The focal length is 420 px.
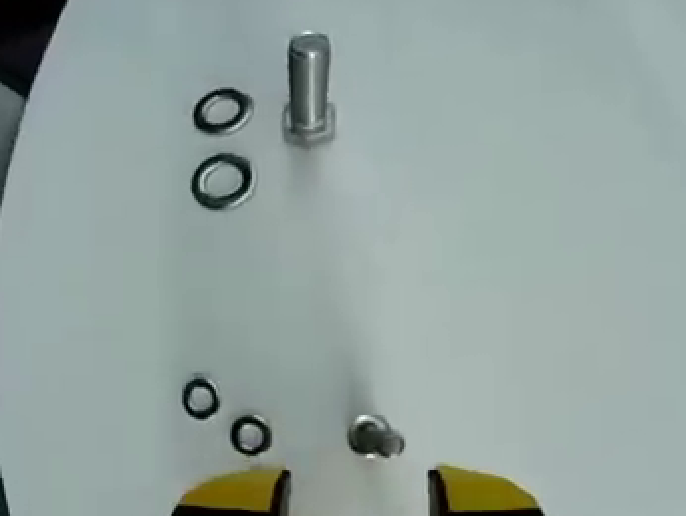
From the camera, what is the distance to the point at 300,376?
190 millimetres

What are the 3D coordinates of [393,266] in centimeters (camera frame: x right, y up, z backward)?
(2.6, -0.4, -21.2)

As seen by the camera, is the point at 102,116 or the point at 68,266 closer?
the point at 68,266

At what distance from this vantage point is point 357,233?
21.7cm

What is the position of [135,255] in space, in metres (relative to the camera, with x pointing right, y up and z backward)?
(-0.111, 0.003, -0.206)

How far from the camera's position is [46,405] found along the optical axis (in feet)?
0.568

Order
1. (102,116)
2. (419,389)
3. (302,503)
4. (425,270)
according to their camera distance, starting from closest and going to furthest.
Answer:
(302,503) → (419,389) → (425,270) → (102,116)

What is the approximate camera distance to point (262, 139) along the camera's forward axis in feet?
0.771

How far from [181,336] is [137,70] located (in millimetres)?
197

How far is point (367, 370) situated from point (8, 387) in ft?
0.670

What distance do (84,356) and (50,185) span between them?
11.7 cm

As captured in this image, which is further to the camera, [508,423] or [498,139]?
[498,139]

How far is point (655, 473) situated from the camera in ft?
0.583

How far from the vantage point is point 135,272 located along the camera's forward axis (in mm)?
203

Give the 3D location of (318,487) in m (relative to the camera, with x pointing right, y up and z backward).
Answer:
(-0.011, -0.105, -0.172)

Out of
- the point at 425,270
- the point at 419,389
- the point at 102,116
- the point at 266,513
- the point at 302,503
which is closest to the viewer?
the point at 266,513

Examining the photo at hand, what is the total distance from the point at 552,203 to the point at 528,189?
18mm

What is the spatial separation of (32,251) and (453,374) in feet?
0.819

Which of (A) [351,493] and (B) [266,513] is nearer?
(B) [266,513]

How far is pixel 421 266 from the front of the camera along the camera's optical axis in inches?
8.39

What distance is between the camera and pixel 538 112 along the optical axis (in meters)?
0.260

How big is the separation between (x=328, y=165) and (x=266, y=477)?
0.173 meters

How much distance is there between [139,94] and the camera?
0.246 m
